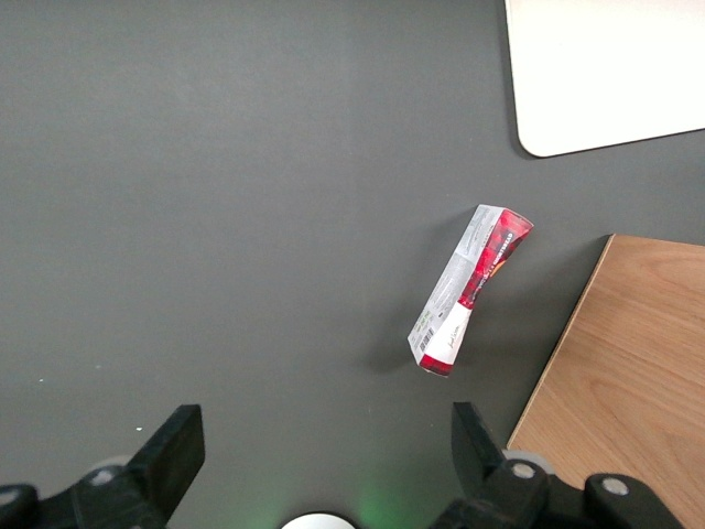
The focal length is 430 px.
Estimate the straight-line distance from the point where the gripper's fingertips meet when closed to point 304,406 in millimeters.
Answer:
478

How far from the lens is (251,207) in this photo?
55.7cm

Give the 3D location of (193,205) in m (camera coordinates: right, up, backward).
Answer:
(-0.210, 0.084, -0.553)

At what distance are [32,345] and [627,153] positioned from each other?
84.7 cm

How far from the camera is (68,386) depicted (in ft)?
1.95

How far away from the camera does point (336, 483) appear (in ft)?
2.11

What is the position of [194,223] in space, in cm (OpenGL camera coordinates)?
(-21.0, 6.2, -55.7)

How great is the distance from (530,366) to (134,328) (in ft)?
1.84

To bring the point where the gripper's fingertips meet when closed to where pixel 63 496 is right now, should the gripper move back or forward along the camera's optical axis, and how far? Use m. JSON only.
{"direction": "back", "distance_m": 0.058}

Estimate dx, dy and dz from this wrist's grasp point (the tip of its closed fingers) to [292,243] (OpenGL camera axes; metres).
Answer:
(-0.072, 0.089, -0.405)

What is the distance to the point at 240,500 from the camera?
642 mm

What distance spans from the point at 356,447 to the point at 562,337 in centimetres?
33.7

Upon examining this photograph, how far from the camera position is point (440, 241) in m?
0.58

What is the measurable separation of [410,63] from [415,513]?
65.1 cm

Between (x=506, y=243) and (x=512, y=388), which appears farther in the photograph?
(x=512, y=388)

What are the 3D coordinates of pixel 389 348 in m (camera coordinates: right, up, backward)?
(0.048, -0.111, -0.603)

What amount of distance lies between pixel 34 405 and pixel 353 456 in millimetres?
459

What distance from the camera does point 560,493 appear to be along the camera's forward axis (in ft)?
0.33

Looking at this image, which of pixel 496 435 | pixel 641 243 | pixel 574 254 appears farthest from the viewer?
pixel 496 435

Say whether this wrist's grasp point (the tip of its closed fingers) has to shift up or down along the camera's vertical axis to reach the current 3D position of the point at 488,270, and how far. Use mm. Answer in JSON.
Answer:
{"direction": "up", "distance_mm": 52}

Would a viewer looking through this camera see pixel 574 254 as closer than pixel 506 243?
No

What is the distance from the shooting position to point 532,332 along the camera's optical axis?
0.61m

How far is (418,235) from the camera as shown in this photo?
57.9 cm

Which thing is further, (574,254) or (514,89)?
(574,254)

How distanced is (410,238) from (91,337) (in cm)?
45.6

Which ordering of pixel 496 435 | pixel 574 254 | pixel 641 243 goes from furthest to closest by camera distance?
pixel 496 435 > pixel 574 254 > pixel 641 243

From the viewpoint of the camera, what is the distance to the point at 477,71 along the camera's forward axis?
1.778 ft
